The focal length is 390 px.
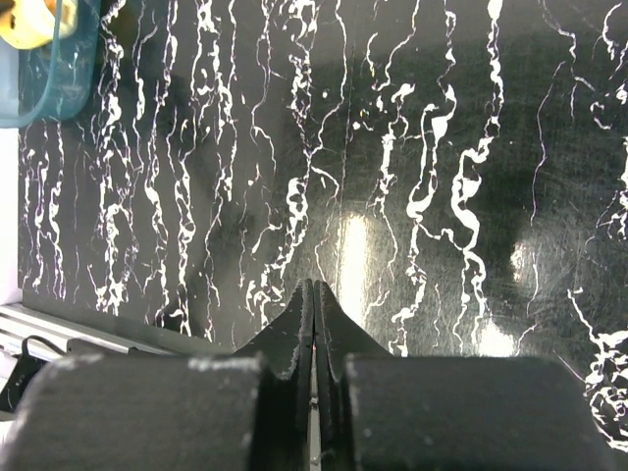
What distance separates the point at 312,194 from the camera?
1.325 ft

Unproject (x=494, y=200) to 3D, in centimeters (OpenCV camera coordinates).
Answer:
(15.1, -3.4, 32.9)

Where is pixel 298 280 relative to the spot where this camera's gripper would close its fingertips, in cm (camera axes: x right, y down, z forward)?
(-1.9, 2.4, 26.6)

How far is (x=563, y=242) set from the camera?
1.012 ft

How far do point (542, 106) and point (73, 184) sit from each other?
61.5cm

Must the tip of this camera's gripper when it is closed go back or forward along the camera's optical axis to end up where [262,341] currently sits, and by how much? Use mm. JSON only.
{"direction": "back", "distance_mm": 62}

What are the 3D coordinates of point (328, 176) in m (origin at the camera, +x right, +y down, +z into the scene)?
(0.011, -0.065, 0.396)

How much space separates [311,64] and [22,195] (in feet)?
1.82

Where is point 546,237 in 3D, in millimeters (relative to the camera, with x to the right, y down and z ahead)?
(188, -2, 314)

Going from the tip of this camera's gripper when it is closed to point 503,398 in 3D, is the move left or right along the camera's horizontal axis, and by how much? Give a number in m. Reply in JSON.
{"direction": "right", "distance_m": 0.017}

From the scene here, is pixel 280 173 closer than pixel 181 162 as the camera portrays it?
Yes

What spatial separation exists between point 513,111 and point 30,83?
2.326 feet

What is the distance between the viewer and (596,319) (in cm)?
30.1

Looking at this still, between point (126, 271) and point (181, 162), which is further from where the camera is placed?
point (126, 271)

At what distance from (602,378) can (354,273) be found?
221mm

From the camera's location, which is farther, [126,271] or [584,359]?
[126,271]

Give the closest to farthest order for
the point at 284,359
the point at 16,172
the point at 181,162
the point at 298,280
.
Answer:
the point at 284,359 < the point at 298,280 < the point at 181,162 < the point at 16,172

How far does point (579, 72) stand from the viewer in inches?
11.76

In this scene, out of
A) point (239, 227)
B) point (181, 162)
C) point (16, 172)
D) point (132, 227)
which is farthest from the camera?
point (16, 172)

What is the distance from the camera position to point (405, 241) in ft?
1.19

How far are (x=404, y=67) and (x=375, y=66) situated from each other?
0.03 metres

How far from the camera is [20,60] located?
2.043 ft

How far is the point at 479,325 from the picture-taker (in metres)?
0.34

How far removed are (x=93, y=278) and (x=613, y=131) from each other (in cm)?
63.9

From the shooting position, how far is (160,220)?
0.50 metres

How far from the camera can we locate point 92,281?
1.859ft

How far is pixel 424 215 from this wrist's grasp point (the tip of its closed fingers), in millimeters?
233
